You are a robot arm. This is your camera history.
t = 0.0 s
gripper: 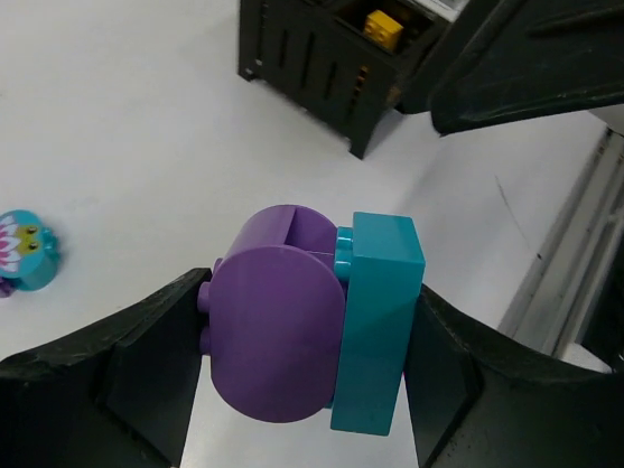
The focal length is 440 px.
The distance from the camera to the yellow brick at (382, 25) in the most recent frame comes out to 44.4 cm.
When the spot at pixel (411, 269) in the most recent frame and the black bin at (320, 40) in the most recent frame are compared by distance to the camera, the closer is the spot at pixel (411, 269) in the most recent frame.
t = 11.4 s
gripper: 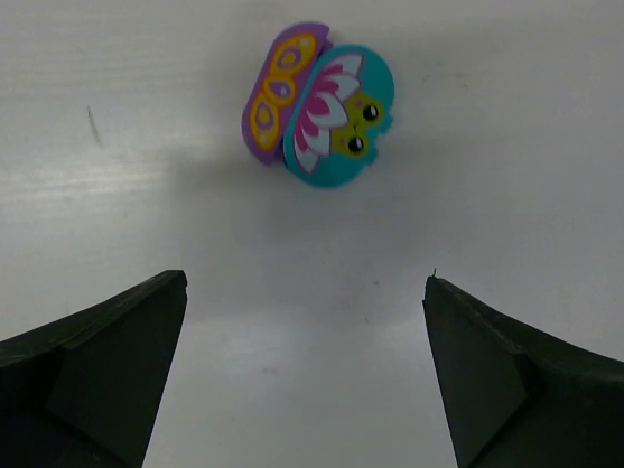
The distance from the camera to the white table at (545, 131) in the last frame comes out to 23.7 cm.
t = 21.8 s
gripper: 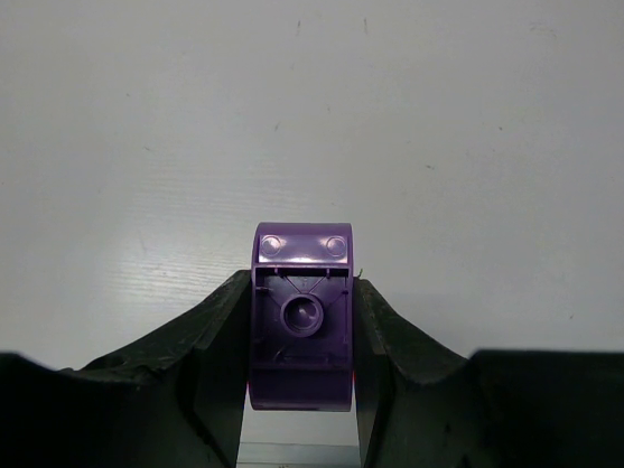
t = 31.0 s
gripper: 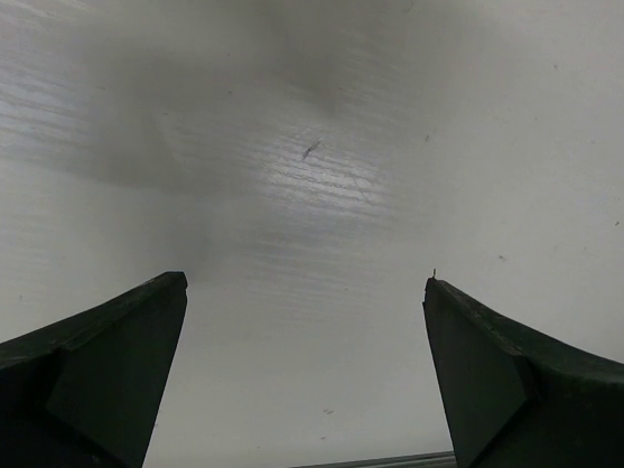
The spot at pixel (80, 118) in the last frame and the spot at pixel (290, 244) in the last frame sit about 9.6 cm from each other.
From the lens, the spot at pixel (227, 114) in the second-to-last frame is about 40.2 cm away.
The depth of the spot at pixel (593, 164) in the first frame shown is 57.3 cm.
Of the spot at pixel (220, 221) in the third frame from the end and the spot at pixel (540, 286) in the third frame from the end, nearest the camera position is the spot at pixel (220, 221) in the third frame from the end.
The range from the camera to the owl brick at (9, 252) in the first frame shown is 35.3 cm.
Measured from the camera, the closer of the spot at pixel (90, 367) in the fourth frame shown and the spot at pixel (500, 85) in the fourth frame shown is the spot at pixel (90, 367) in the fourth frame shown.
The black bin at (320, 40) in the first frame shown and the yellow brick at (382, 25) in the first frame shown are 7.4 cm apart.
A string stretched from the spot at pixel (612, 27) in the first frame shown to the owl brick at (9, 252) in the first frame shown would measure 40.6 cm.
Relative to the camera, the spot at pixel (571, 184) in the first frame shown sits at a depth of 53.8 cm.
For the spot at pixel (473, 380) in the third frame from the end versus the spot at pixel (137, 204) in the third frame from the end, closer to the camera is the spot at pixel (473, 380) in the third frame from the end.
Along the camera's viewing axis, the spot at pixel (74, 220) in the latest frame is 16.3 cm out.
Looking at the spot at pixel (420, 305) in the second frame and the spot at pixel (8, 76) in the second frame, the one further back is the spot at pixel (420, 305) in the second frame.
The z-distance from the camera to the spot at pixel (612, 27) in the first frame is 11.6 cm.
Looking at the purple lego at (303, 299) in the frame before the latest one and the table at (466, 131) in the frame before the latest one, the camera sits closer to the purple lego.
